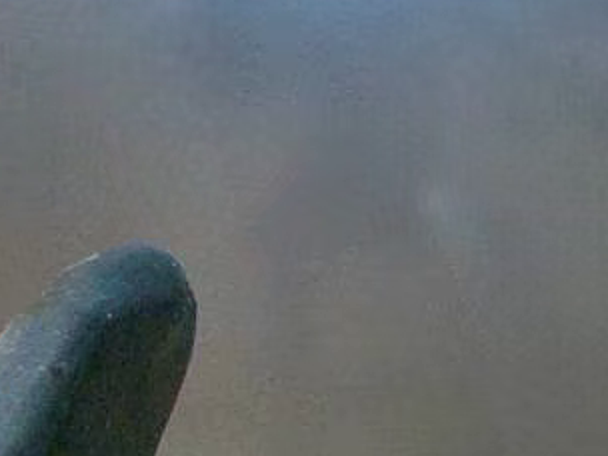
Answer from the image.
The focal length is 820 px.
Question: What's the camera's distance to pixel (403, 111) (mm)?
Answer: I'd estimate 239 mm.

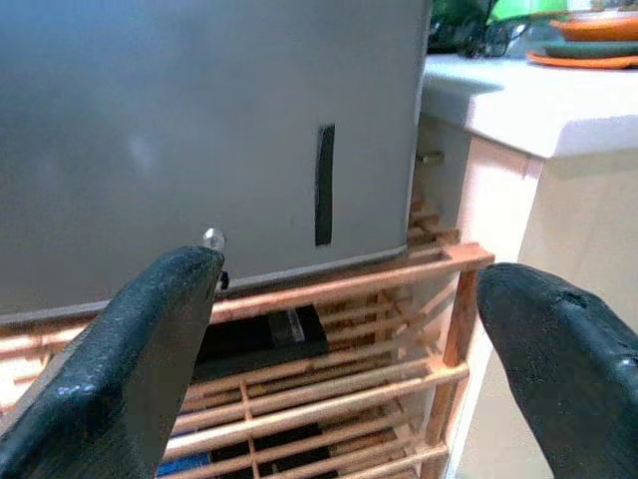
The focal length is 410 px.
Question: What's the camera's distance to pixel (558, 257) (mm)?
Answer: I'd estimate 429 mm.

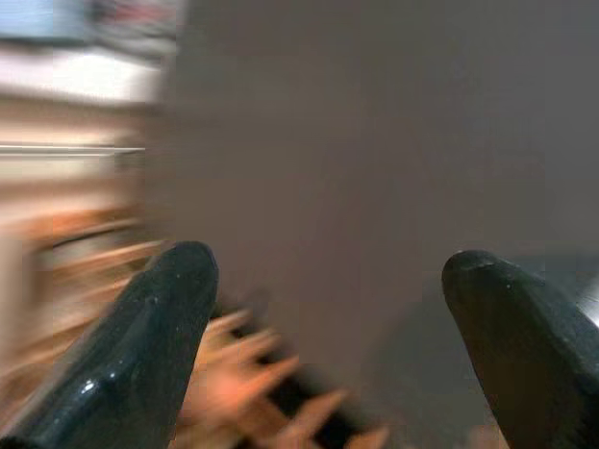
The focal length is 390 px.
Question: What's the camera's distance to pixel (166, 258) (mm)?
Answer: I'd estimate 88 mm.

